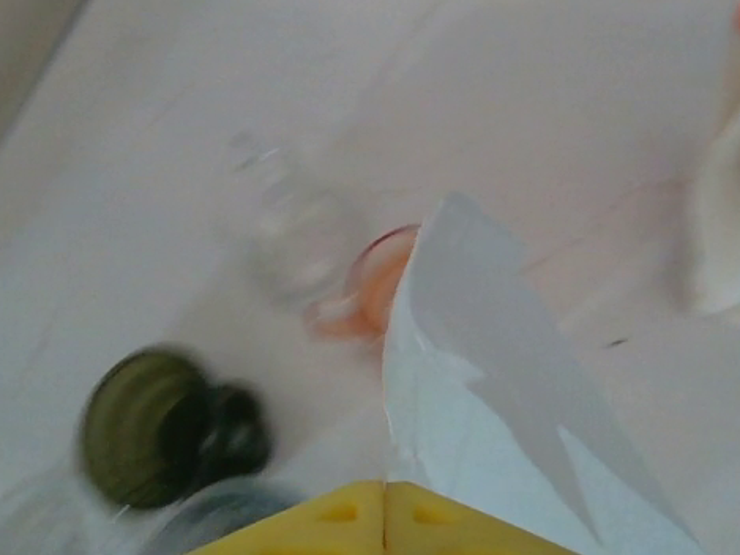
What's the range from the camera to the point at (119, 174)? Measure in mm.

604 millimeters.

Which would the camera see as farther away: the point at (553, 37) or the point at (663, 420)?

The point at (553, 37).

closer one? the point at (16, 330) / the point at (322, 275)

The point at (322, 275).

